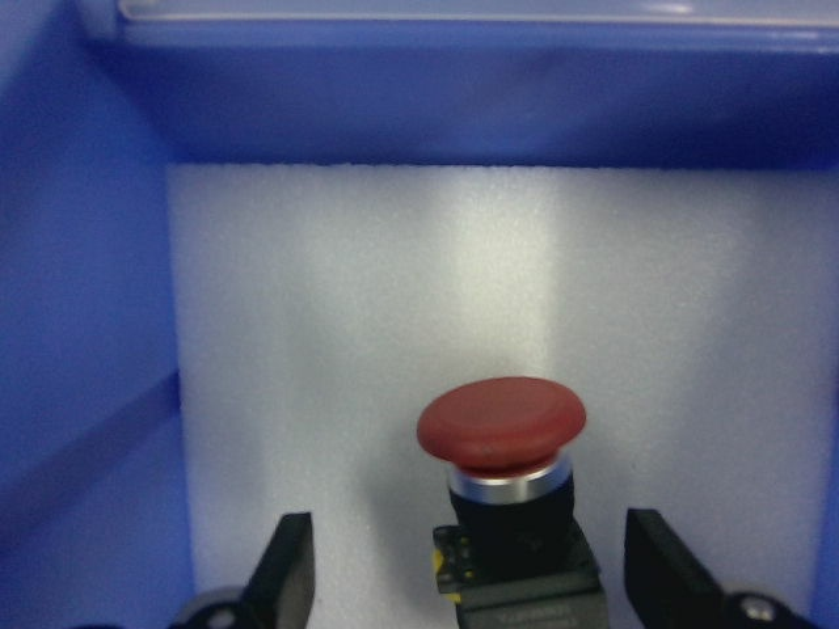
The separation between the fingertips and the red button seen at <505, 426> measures 4 centimeters.
